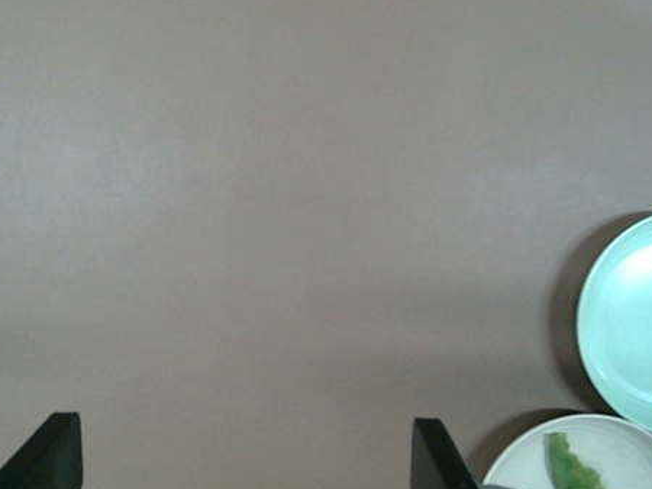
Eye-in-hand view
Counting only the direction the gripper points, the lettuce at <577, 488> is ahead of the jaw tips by 30.4 cm.
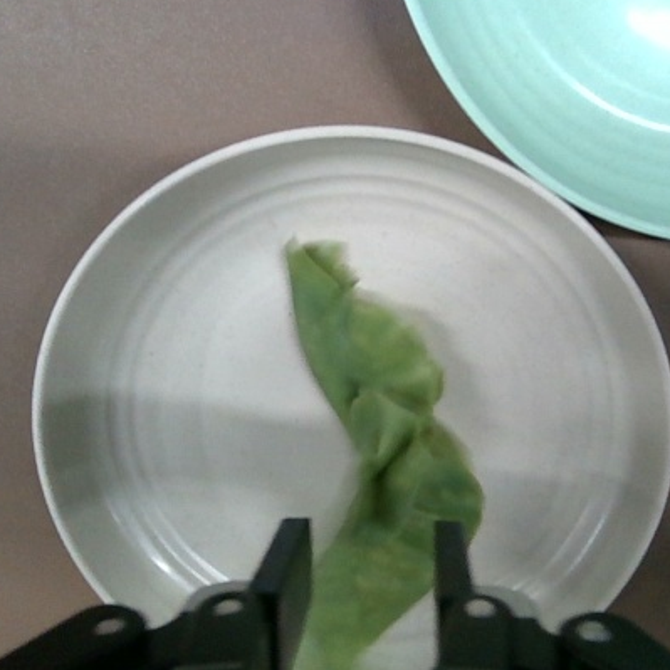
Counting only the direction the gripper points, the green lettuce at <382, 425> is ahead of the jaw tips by 4.7 cm.
